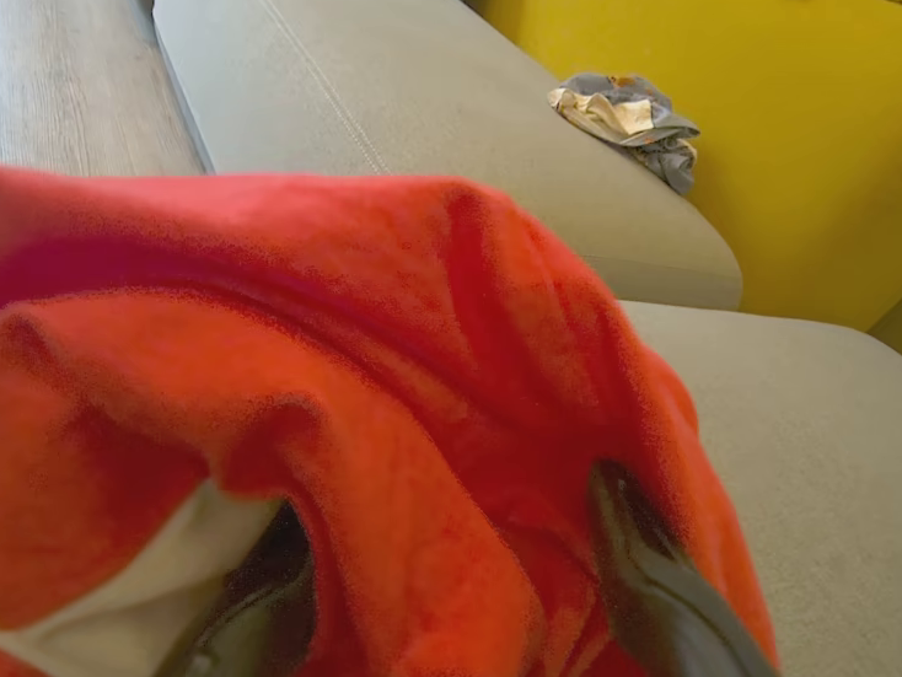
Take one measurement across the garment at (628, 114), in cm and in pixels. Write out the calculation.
Physical size: about 18.2 cm
Endpoints: (572, 78), (695, 158)
Size in pixels = sqrt((695 - 572)^2 + (158 - 78)^2) = 147 px
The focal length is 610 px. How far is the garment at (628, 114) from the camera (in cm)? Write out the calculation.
Depth = focal length * physical size / size in pixels = 610 * 18.2 / 147 = 75.5 cm
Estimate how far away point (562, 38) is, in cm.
102.5
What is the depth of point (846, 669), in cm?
26.6
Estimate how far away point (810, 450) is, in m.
0.410
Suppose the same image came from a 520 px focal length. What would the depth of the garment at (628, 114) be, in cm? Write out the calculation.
Depth = focal length * physical size / size in pixels = 520 * 18.2 / 147 = 64.4 cm
